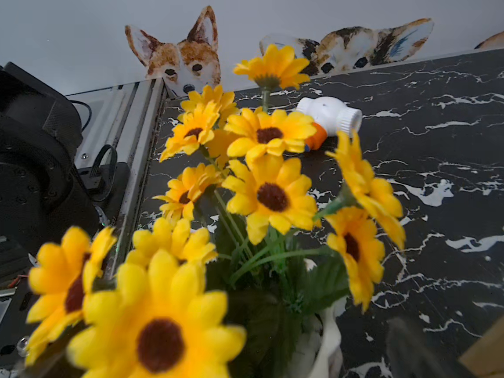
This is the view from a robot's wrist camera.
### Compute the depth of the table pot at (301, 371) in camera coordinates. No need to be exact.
13 cm.

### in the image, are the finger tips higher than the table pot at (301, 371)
Yes.

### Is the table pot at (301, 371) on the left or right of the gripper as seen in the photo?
Right.

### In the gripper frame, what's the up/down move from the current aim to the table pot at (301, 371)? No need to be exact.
Down: 5 cm.

